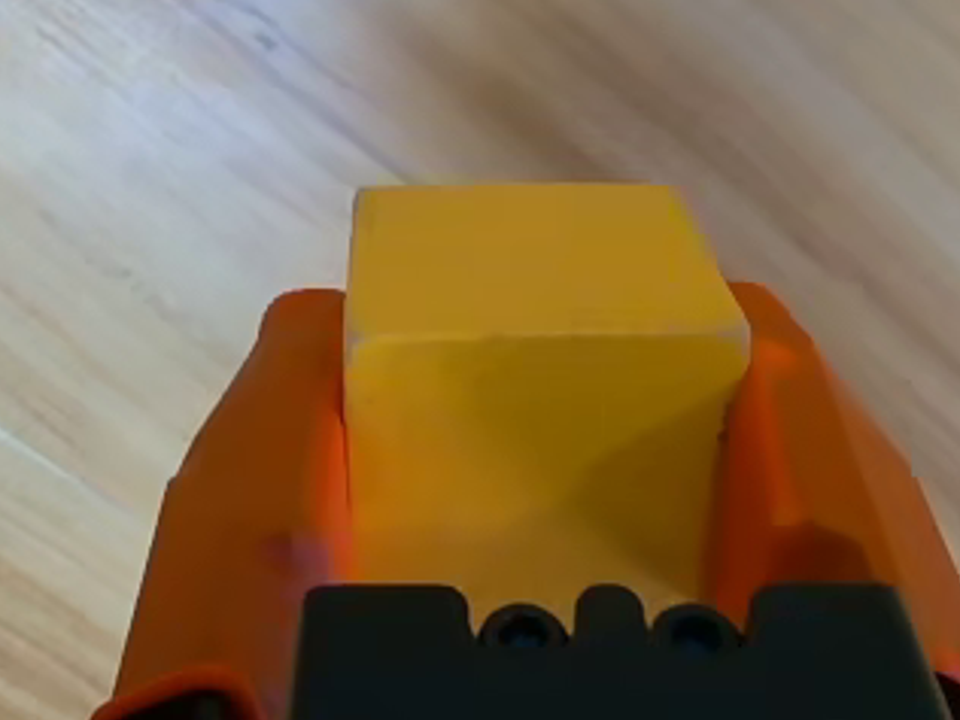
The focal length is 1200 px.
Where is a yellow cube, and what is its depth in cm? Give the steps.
Location: (545, 332)
Opposite edges: (347, 404), (724, 404)
Size in pixels = 724 - 347 = 377 px
Physical size ≈ 3.9 cm
Depth = focal length × physical size / size in pixels = 1200 × 3.9 / 377 = 12.4 cm
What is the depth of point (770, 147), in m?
0.231
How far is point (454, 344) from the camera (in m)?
0.119
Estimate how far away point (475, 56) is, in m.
0.223
